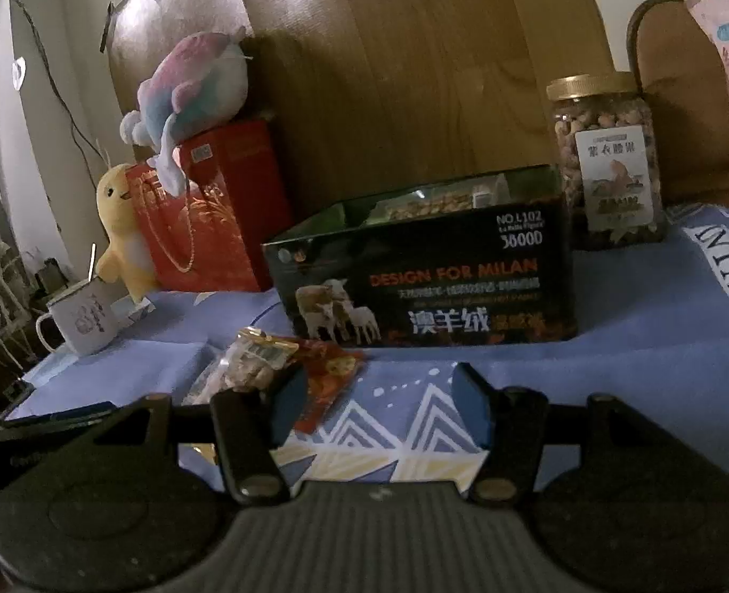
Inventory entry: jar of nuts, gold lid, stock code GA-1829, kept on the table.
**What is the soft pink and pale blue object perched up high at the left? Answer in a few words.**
A plush toy

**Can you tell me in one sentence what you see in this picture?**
My gripper faces a table with a patterned blue cloth, holding a black open box printed with sheep, a jar of nuts, small packets, a white mug, a red gift bag and two plush toys.

**Kindly provide the distance between the red-orange packet near 330,373 and the nut jar near 605,159. Answer in a sentence.**
The nut jar near 605,159 lies at a distance from the red-orange packet near 330,373 of about 0.269 m.

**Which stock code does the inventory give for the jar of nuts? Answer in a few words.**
GA-1829

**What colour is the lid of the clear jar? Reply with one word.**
Gold

**What distance separates the red-orange packet near 330,373 from the camera? Answer in a sentence.**
The distance between the lens and the red-orange packet near 330,373 is 0.240 m.

